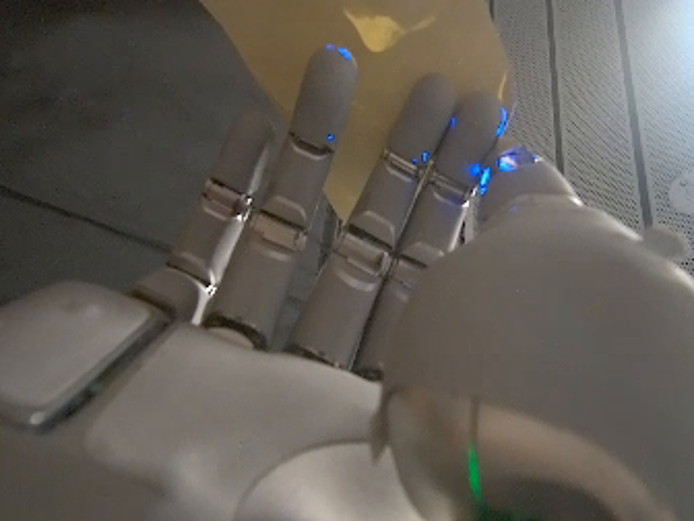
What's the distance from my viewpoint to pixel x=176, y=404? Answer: 6.4 centimetres
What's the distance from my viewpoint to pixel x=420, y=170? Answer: 12.7 centimetres
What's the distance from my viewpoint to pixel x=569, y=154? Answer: 143.2 centimetres
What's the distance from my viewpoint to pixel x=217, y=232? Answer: 12.0 centimetres
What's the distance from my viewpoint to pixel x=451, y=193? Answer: 12.8 centimetres
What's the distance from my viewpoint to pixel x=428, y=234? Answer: 12.8 centimetres
